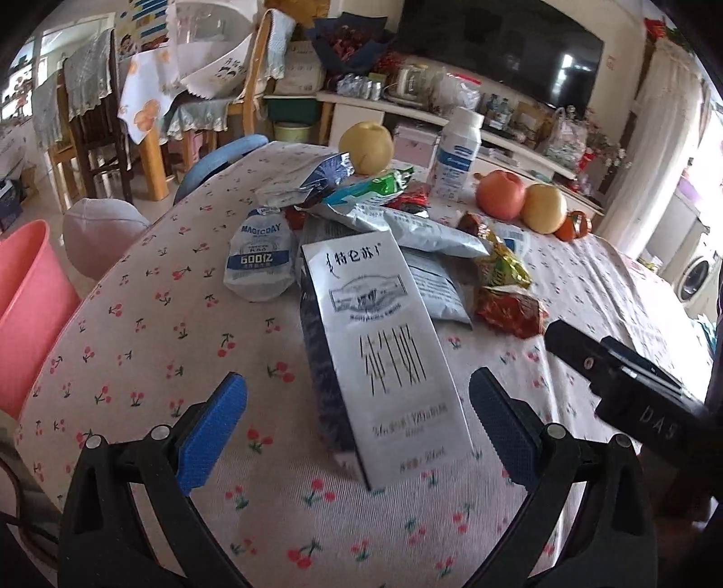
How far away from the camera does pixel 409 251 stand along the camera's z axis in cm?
22.1

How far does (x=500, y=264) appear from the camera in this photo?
0.694 feet

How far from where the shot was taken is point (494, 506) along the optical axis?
11.1cm

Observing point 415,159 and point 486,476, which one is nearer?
point 486,476

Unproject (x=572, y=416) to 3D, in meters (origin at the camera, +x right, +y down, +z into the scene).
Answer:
(0.172, 0.097, 0.155)

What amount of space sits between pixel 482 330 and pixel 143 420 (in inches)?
9.73

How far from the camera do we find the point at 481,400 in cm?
9.6

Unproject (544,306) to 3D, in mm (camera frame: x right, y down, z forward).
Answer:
(194, 11, 240)

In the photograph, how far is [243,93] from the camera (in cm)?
95.5

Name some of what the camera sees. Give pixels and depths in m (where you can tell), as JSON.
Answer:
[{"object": "red snack bag", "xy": [511, 312], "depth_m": 0.197}, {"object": "white milk carton", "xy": [384, 353], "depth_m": 0.125}, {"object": "gold wrapper", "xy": [506, 267], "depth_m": 0.209}, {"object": "pink bucket", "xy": [27, 312]}, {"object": "cherry-print tablecloth", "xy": [158, 317], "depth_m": 0.165}, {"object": "small white pouch", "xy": [260, 260], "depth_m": 0.191}]

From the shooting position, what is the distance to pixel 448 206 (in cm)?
34.9

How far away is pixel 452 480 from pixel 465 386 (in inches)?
2.57

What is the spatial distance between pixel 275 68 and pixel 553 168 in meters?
1.544

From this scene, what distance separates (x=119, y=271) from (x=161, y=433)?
0.211 metres

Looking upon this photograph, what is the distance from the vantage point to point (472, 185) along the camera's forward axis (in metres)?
0.430

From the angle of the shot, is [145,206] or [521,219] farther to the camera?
[145,206]

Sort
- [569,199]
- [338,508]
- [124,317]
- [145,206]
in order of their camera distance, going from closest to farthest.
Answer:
[338,508] < [124,317] < [145,206] < [569,199]

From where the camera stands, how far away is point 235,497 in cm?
10.2
